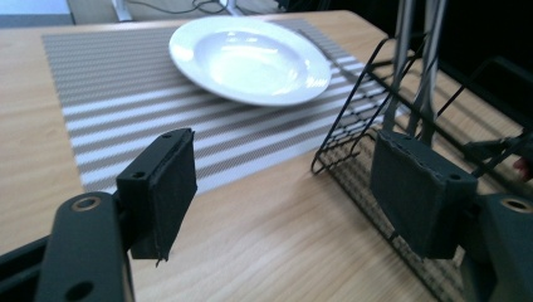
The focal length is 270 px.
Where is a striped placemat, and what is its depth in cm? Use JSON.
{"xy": [107, 95], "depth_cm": 29.9}
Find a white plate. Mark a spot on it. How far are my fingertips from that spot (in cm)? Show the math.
Where the fingertips would meet: at (278, 139), depth ~ 10.8 cm
White plate: at (252, 57), depth ~ 40.1 cm
Ahead = object depth - fingertip depth = 40.1 - 10.8 = 29.3 cm
Right of the fingertips ~ -2.6 cm
Down from the fingertips ~ -13.3 cm
Total distance = sqrt(ahead**2 + right**2 + down**2) = sqrt(29.3**2 + (-2.6)**2 + (-13.3)**2) = 32.3 cm
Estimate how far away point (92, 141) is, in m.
0.254
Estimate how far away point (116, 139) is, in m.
0.262
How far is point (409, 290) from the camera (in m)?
0.223
